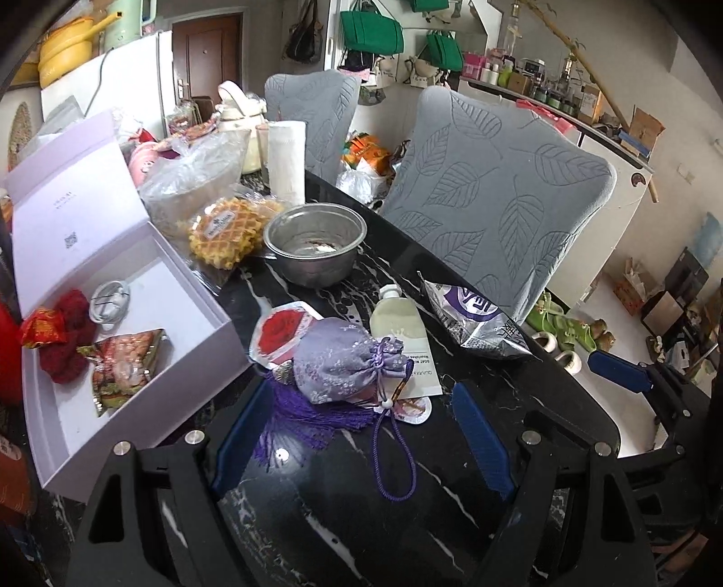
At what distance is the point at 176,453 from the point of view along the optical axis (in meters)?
0.06

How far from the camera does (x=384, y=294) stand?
24.8cm

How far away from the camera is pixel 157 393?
13.9cm

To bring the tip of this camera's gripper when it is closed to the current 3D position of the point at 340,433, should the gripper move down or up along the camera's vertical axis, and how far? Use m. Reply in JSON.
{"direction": "down", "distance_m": 0.057}

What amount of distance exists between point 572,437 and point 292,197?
38.6 cm

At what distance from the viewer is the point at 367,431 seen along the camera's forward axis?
0.19m

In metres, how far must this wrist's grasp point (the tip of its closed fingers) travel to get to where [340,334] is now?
0.06

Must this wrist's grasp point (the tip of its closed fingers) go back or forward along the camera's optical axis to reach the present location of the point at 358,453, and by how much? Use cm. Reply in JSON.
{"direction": "forward", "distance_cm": 4.5}

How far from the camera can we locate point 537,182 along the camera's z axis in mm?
384

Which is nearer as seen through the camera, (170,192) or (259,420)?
(259,420)

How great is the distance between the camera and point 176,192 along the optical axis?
24.3cm

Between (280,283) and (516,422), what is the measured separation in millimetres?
261

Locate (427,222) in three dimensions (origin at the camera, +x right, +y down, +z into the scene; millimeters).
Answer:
(140, -174, 549)

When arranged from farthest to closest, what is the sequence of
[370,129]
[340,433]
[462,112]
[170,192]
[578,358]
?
[370,129] > [578,358] > [462,112] > [170,192] > [340,433]

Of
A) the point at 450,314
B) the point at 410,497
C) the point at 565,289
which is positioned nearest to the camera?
the point at 410,497

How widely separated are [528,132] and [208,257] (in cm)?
57.7

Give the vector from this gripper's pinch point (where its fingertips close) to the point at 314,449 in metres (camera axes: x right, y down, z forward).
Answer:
(-0.031, 0.066, 0.044)

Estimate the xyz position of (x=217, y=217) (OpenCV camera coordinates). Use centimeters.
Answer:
(-15.8, -9.8, 26.8)

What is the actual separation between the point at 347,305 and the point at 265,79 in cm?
332.6

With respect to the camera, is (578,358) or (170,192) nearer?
(170,192)

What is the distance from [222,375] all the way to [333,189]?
0.36 meters

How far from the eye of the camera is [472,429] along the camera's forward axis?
8.8cm

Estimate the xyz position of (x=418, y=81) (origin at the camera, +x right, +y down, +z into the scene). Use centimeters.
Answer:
(48.2, -184.2, 168.9)

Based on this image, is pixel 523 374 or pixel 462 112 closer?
pixel 523 374

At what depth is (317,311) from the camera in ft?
0.85

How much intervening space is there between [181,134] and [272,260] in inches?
15.21

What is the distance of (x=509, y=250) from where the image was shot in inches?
17.54
